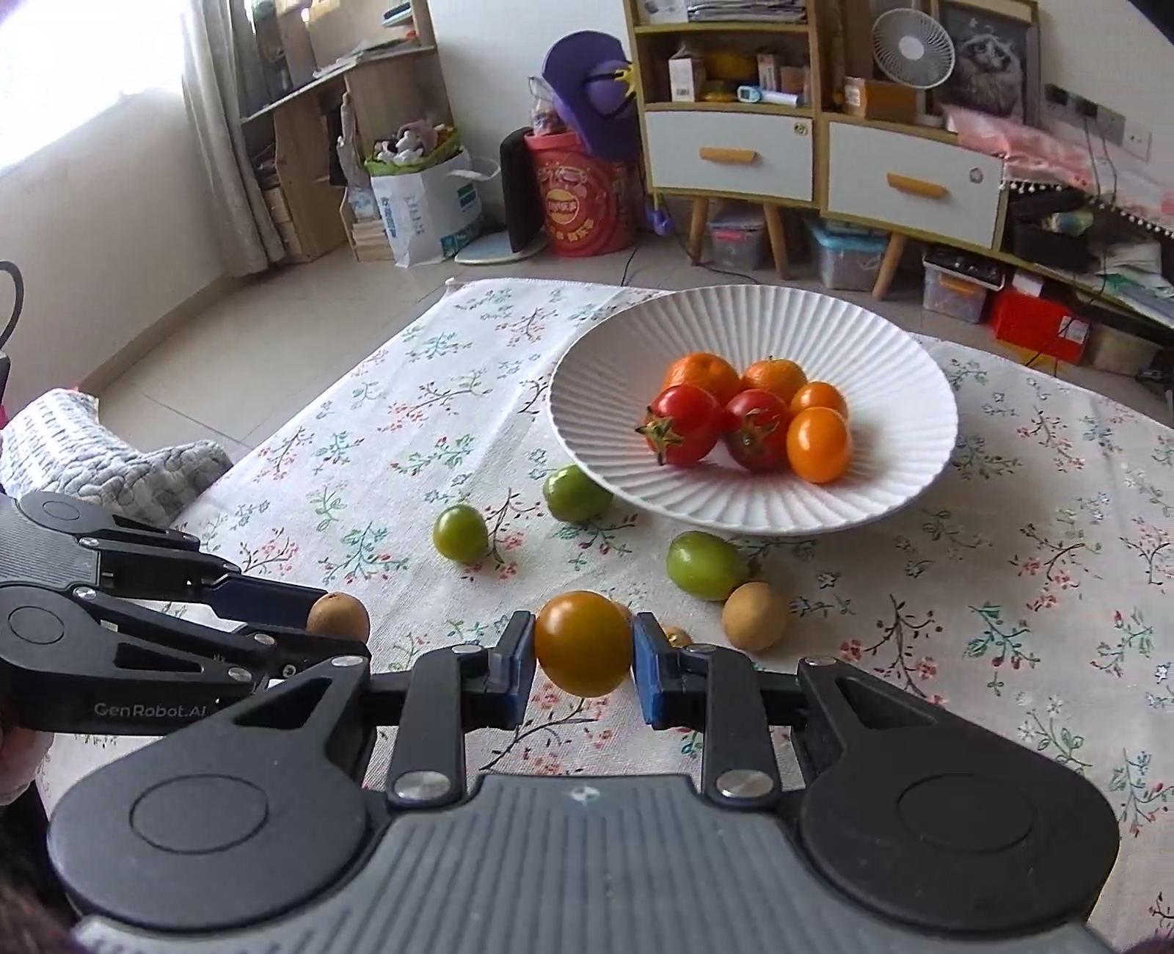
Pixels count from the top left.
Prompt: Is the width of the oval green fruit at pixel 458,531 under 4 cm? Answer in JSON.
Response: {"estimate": true}

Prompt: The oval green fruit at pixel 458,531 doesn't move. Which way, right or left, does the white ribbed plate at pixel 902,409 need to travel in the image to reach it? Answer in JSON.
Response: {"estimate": "left"}

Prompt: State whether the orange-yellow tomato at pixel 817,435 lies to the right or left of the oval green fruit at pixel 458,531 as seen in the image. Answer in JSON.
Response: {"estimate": "right"}

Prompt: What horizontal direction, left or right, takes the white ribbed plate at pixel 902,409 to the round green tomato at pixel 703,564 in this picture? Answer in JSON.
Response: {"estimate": "left"}

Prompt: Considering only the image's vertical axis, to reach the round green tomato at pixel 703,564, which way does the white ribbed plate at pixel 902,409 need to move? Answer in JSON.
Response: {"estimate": "down"}

